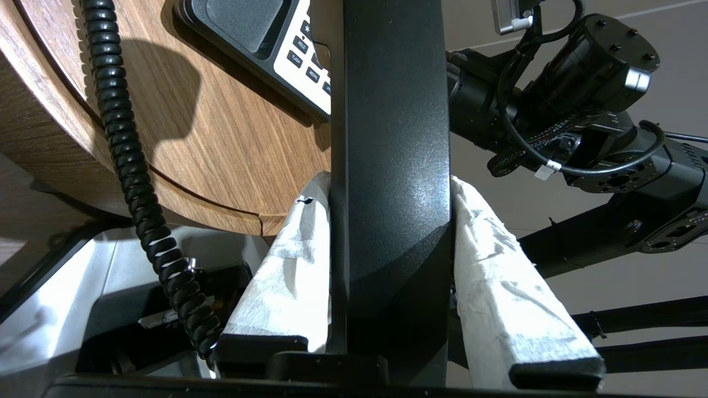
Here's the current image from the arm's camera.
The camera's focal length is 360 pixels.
Input: How far is it from point (245, 82) over to point (55, 172) in inches? No need to be exact. Number only.
Output: 6
Input: For point (40, 230) and point (320, 162), how much farther from the camera is the first in inches? No need to be exact. Number only.
Output: 13
Input: How far does point (245, 82) lie from the point of view of this shot in inches? No need to be exact. Number only.
Output: 12
Input: What is the distance between the camera and point (55, 172) in inches? No need to be exact. Number only.
Output: 11
Input: Does the camera see point (6, 169) from a shorter distance than point (240, 144)?
Output: No.
Input: Estimate the camera's range to point (670, 57). Answer in inches. No need to be exact. Number only.
Output: 30
Input: Tell me how far it is between point (6, 169) and point (240, 144). Answer in inches. No need to be exact. Number only.
Output: 26
